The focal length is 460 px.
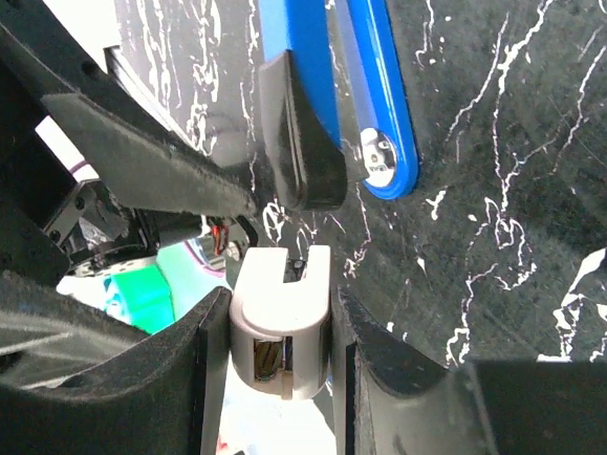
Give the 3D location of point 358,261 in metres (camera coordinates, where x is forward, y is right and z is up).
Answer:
(0.273, 0.033, -0.021)

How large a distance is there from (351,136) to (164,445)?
19.7 centimetres

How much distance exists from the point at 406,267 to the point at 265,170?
145mm

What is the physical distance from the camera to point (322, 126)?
185 mm

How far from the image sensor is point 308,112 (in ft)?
0.60

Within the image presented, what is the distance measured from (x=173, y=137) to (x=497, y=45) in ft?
0.41

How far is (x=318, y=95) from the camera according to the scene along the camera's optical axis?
18.4cm

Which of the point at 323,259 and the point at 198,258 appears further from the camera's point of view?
the point at 198,258

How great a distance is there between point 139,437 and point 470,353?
18.9 cm

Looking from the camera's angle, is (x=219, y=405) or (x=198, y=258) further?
(x=198, y=258)

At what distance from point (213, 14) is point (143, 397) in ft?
1.08

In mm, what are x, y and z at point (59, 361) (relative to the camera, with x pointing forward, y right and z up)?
(155, -85, -46)

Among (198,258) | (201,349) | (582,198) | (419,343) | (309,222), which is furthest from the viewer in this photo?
(198,258)

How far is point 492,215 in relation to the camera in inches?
7.19

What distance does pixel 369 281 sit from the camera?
0.884 ft

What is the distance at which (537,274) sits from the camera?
0.17m

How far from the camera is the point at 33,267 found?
0.594 feet

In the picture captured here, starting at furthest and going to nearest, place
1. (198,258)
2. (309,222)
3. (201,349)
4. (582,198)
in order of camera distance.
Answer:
(198,258), (309,222), (582,198), (201,349)

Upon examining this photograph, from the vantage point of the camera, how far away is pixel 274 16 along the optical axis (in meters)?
0.18

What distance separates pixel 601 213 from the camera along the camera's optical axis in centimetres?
14.7

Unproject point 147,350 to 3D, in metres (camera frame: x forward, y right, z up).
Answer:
(0.089, -0.031, -0.024)

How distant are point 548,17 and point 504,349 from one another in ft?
0.43

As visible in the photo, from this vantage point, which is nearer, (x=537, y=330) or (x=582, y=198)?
(x=582, y=198)
